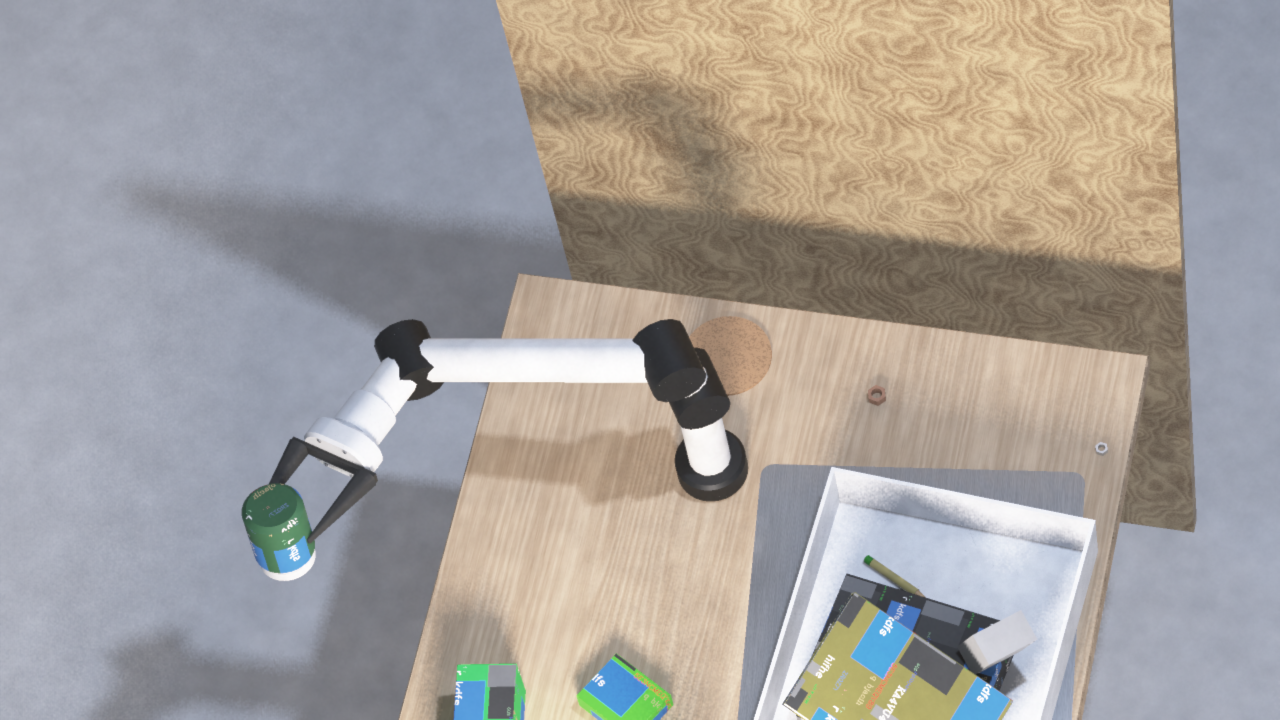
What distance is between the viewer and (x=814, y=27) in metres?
5.061

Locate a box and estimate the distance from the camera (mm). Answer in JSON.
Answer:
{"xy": [623, 694], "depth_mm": 5062}

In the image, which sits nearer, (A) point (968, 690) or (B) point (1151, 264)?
(A) point (968, 690)

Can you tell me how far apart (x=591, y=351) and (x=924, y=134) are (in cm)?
49.7

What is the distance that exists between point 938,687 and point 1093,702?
93.2cm

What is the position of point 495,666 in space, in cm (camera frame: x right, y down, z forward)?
(-15.8, 33.6, 505.0)

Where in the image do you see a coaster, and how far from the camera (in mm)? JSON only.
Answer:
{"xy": [735, 351], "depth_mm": 5285}

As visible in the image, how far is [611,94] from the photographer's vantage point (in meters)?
5.282

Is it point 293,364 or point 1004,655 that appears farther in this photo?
point 293,364

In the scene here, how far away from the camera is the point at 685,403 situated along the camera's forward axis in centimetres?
501.2

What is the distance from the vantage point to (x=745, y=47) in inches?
201.94

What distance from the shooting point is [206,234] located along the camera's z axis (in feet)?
20.776

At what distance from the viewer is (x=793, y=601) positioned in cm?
503.9

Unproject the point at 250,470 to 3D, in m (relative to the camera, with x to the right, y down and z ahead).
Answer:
(-0.519, 0.147, 6.140)

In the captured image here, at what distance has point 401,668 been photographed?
5.967 m

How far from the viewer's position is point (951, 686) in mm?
4931

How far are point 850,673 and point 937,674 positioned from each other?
3.80 inches

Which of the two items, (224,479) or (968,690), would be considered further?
(224,479)

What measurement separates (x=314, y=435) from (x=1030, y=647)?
81.7 centimetres
